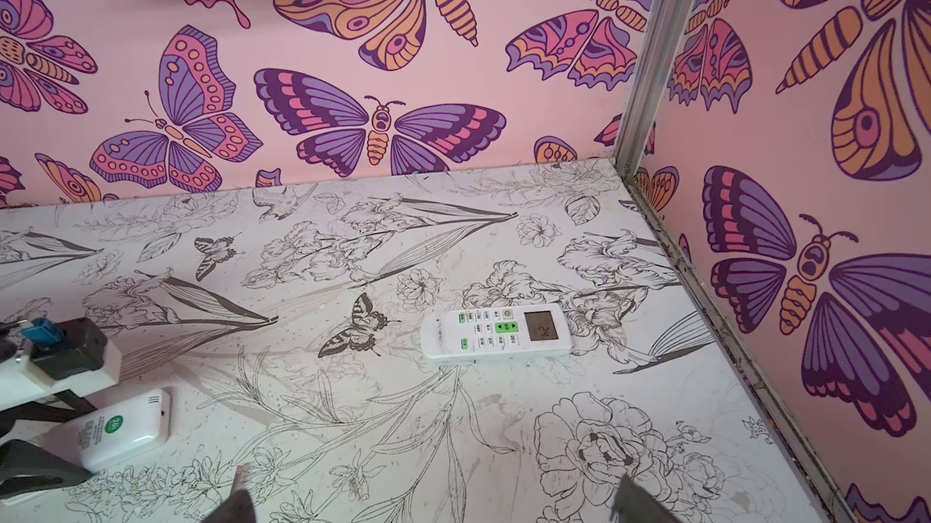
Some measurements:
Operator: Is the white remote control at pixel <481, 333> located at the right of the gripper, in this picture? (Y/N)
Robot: Y
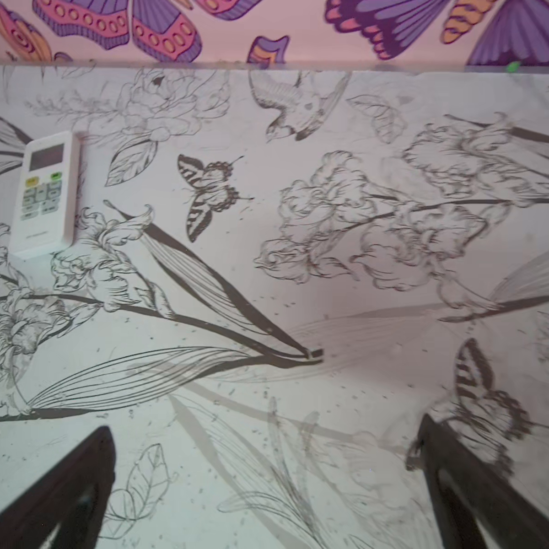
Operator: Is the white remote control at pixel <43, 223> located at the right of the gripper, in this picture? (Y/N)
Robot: N
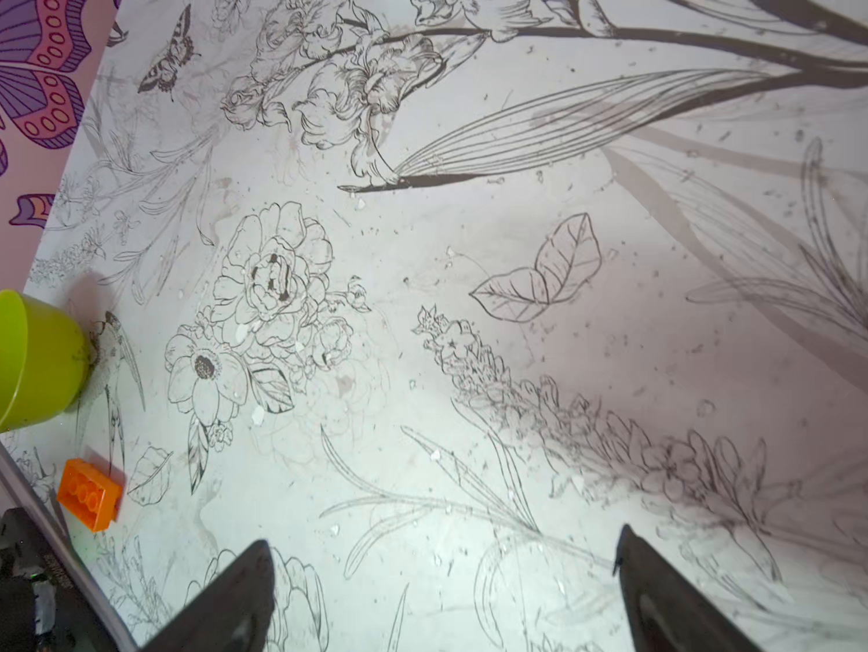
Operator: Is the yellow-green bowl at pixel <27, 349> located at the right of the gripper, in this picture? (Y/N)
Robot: N
